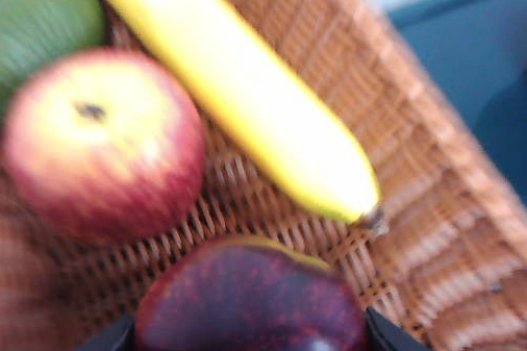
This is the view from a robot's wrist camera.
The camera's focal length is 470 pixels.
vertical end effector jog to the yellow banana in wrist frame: Up by 4.7cm
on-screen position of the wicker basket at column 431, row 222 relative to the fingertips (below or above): Above
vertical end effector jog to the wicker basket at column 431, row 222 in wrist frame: Up by 0.4cm
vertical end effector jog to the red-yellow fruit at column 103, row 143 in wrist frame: Up by 3.8cm
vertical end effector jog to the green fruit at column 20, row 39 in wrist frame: Up by 6.9cm
